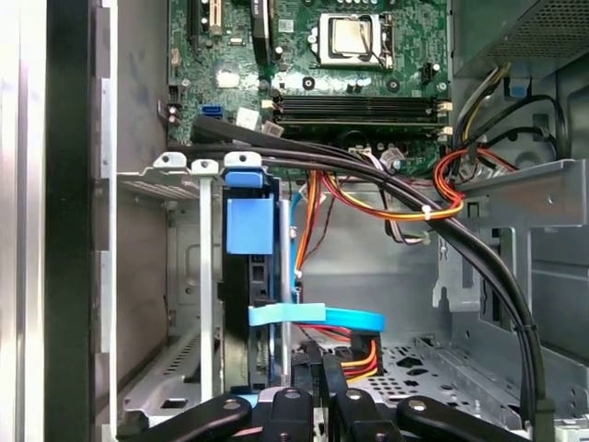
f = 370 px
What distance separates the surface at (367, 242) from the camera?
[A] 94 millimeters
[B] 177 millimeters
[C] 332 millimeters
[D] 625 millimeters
[C] 332 millimeters
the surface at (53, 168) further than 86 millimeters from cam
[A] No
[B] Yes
[B] Yes
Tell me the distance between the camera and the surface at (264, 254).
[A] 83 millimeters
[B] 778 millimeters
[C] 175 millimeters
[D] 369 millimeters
[C] 175 millimeters
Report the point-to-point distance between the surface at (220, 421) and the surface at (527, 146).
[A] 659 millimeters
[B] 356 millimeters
[B] 356 millimeters
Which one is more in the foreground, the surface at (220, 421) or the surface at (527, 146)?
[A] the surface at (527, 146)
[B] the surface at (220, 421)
[B] the surface at (220, 421)
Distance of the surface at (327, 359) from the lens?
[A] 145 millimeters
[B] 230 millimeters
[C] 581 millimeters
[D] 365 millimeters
[A] 145 millimeters
